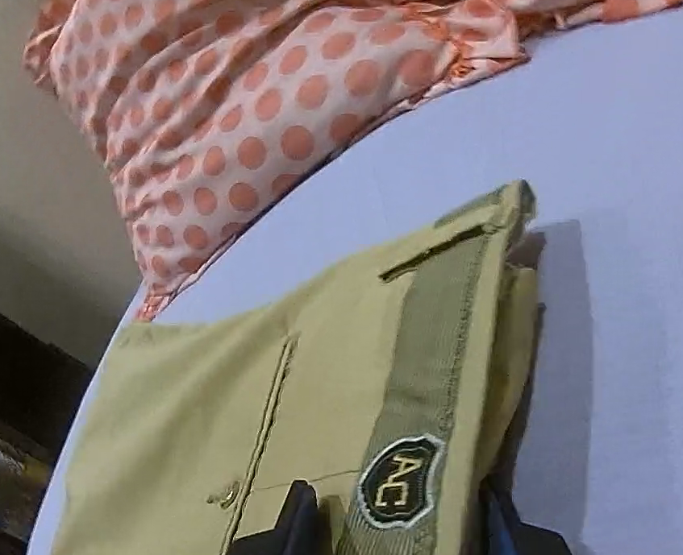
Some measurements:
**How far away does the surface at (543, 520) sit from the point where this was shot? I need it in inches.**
4.0 in

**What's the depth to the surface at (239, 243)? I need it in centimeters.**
43.6 cm

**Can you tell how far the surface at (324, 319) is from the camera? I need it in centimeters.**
19.0 cm

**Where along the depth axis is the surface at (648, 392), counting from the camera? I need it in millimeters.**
102 mm

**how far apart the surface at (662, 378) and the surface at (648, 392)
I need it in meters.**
0.005 m

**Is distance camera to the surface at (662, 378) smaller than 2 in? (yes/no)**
No

